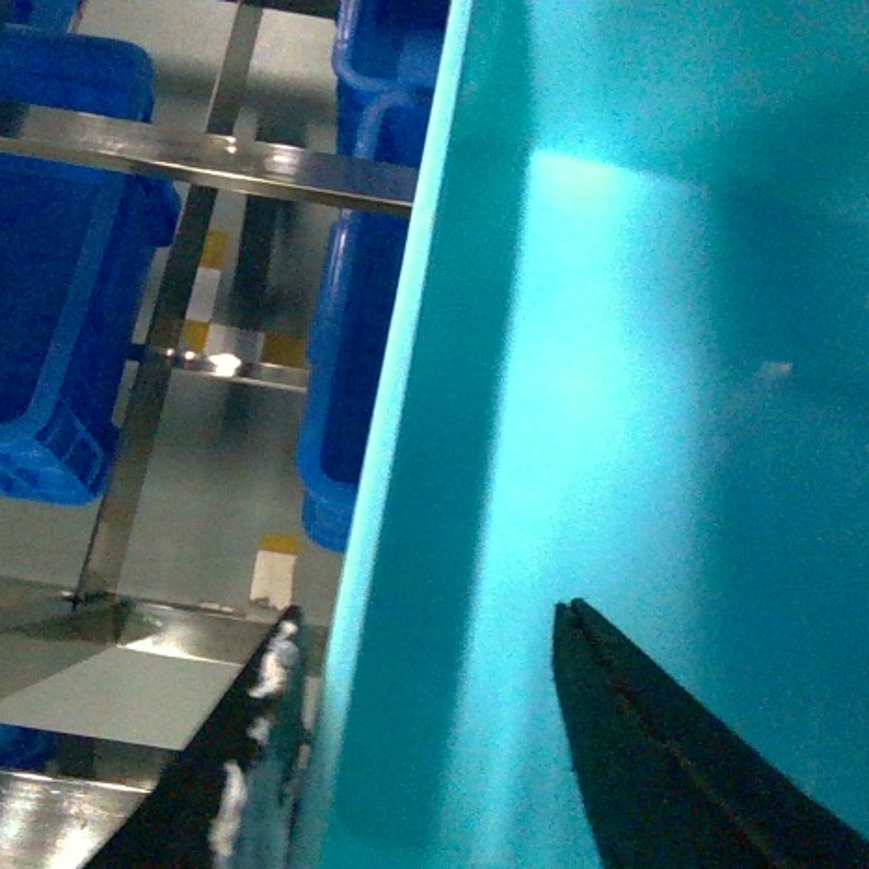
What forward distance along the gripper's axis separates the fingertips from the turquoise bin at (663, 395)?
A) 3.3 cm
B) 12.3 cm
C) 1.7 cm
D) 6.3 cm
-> B)
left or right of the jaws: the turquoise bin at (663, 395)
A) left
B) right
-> B)
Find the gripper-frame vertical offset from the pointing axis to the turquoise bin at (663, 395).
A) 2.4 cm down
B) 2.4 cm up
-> A)
